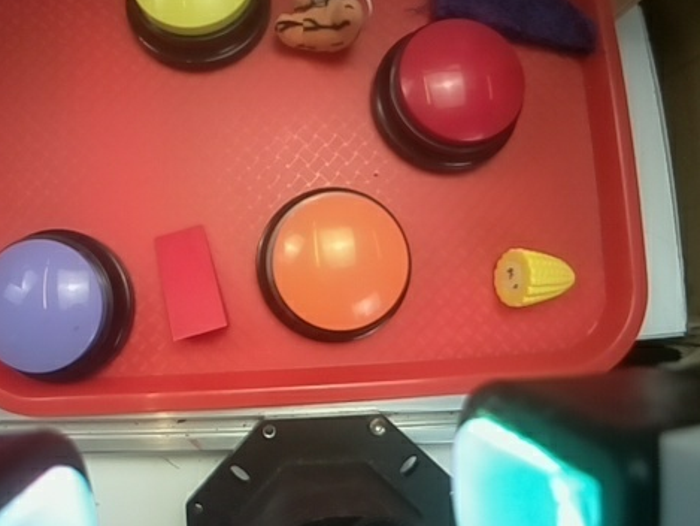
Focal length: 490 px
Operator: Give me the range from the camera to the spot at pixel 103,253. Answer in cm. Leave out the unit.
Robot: 26.6
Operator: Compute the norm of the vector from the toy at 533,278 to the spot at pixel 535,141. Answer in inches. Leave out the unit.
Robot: 3.7
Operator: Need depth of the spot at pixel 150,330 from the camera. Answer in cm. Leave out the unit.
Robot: 27.5
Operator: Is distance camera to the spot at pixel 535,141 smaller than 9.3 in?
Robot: No.
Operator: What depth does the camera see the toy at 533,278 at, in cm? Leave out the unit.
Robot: 28.6
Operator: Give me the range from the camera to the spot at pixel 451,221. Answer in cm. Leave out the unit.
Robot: 31.1
